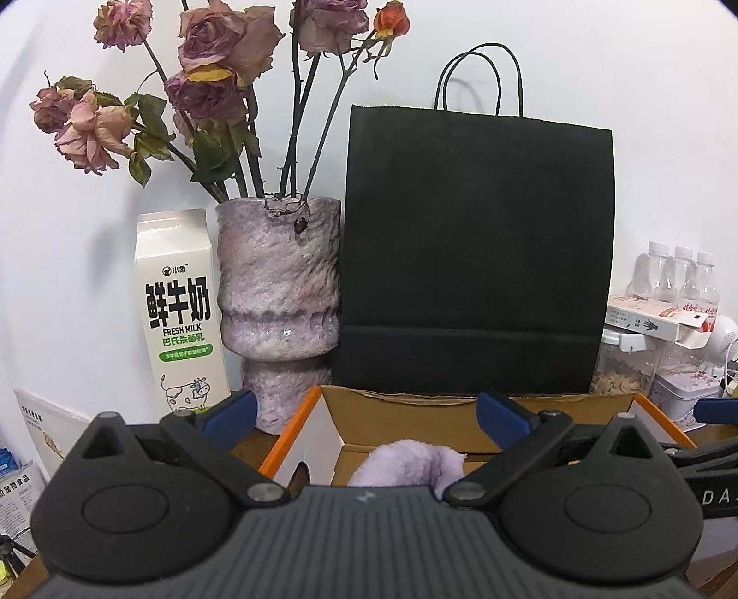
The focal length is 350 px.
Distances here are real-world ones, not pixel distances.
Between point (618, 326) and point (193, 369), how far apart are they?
433mm

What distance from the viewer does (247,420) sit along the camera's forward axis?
0.128 metres

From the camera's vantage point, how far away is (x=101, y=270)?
443 millimetres

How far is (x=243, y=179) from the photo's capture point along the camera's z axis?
0.278 metres

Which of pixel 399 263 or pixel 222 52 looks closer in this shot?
pixel 222 52

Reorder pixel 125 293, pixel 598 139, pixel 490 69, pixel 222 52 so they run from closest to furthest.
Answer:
pixel 222 52 < pixel 598 139 < pixel 490 69 < pixel 125 293

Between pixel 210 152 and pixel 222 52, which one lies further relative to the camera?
pixel 210 152

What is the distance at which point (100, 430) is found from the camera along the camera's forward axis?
70 millimetres

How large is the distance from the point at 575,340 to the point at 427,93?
320 millimetres

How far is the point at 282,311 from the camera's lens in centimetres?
29.2

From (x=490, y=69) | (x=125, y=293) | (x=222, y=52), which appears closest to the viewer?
(x=222, y=52)

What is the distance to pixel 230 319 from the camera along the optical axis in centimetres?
30.1

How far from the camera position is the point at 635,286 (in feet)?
1.206

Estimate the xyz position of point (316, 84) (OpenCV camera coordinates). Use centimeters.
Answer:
(-6.3, -27.5, 35.7)

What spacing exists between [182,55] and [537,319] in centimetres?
35.7

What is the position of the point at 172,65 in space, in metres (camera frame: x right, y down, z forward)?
(-0.291, -0.362, 0.357)

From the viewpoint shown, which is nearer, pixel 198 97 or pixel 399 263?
pixel 198 97

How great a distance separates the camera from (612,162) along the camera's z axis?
0.234 metres

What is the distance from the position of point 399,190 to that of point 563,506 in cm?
26.7

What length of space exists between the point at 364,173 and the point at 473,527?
0.276 m

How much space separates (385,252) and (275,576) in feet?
0.881

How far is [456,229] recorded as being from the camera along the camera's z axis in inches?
11.02

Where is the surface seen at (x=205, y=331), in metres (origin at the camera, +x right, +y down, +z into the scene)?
(-0.144, 0.021, 0.284)
